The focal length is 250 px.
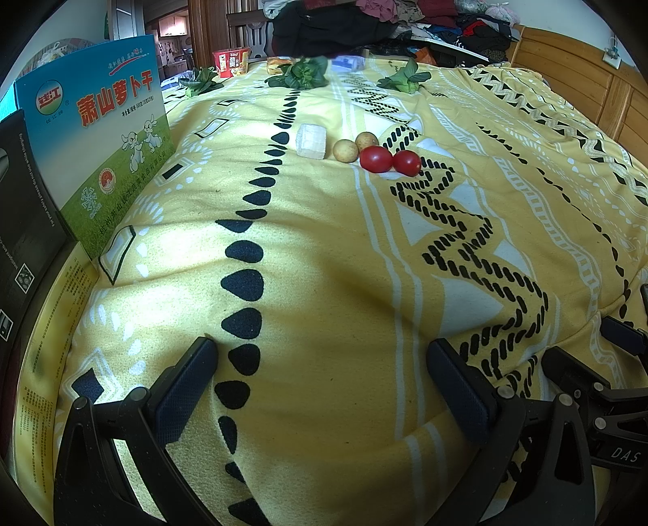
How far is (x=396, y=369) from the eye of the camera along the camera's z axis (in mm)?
92

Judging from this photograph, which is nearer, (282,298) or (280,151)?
(282,298)

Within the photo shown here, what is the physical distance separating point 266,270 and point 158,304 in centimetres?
5.6

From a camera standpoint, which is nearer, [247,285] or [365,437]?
[365,437]

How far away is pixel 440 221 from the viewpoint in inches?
6.16

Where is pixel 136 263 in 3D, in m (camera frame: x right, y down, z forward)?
(-0.104, -0.004, 0.110)

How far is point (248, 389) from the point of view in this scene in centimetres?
8.4

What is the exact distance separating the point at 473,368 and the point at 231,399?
3.59 inches

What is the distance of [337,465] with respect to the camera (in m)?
0.067

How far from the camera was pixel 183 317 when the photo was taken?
0.315 ft

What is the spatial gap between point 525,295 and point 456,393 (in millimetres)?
71

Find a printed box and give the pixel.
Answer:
(97,154)

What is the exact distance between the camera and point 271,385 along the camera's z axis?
8.5 cm

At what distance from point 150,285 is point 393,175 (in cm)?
19.5

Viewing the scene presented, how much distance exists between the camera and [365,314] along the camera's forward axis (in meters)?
0.103

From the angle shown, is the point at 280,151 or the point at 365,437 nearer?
the point at 365,437

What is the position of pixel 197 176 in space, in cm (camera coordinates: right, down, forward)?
(-10.0, -7.4, 16.9)

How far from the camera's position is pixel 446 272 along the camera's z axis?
4.43 inches

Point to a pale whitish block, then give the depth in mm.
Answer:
[311, 141], 196 mm
